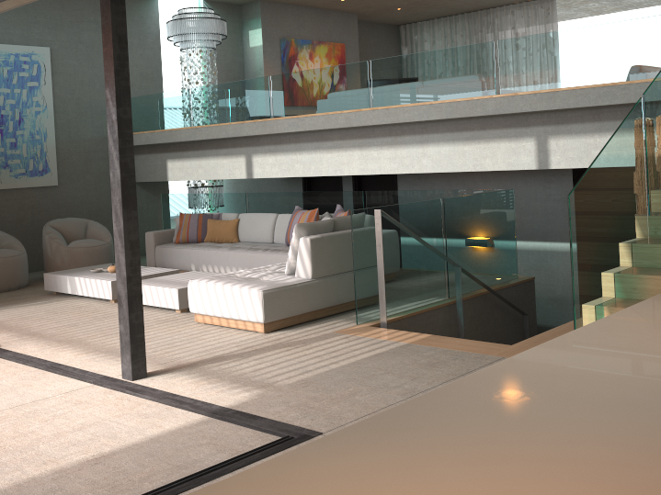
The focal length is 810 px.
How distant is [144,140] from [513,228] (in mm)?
5936

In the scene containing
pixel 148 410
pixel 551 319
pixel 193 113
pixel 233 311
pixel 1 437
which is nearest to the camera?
pixel 1 437

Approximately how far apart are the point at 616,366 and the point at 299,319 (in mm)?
5210

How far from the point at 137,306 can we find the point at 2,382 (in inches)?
45.6

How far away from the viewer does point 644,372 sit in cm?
195

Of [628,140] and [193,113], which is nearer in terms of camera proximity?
[628,140]

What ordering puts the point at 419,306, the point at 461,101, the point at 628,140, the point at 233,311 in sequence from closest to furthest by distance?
the point at 628,140
the point at 233,311
the point at 419,306
the point at 461,101

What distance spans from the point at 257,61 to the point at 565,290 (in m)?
7.18

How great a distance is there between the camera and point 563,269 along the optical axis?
32.6ft

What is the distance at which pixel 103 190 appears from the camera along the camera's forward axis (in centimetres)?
1258

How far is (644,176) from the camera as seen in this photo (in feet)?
20.1

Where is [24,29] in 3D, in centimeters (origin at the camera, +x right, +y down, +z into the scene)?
(-443, -315, 1147)

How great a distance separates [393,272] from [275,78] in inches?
161

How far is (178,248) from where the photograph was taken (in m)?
10.3

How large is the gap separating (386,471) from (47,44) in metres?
11.7

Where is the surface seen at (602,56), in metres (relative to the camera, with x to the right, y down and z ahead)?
(2.53, -1.78, 7.45)

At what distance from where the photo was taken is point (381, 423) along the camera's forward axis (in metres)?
1.68

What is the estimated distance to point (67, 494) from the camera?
3785mm

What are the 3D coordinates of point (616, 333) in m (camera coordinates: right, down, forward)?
(0.81, 0.24, 2.34)

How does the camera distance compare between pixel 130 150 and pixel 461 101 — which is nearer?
pixel 130 150

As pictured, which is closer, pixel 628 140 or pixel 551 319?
pixel 628 140

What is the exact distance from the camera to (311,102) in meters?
10.00

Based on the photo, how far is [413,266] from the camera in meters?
7.56
